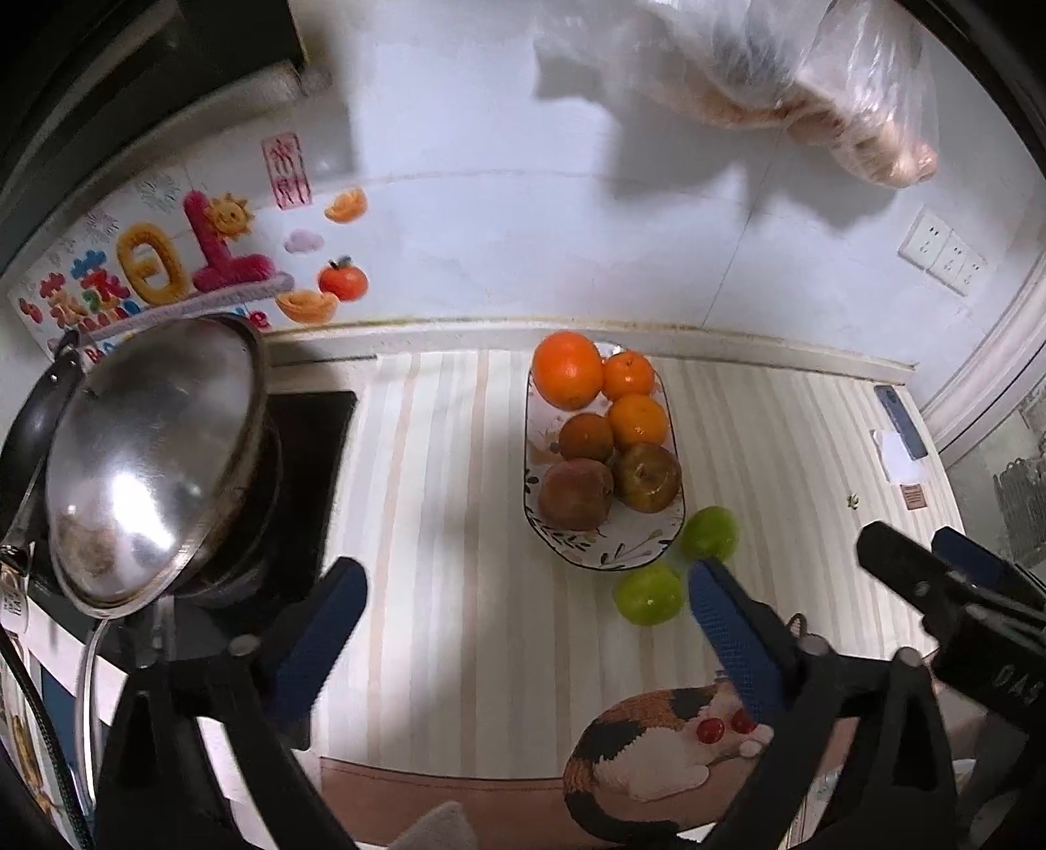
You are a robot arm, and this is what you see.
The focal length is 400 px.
Check whether the width of the brown fruit at (575, 494) is under 30 millimeters.
no
I want to know how far the brown fruit at (575, 494) is from the camera. Tell me briefly.
About 333 millimeters.
Give the depth of the white floral plate relative to the camera. Tell me briefly.
Somewhere near 363 millimeters.
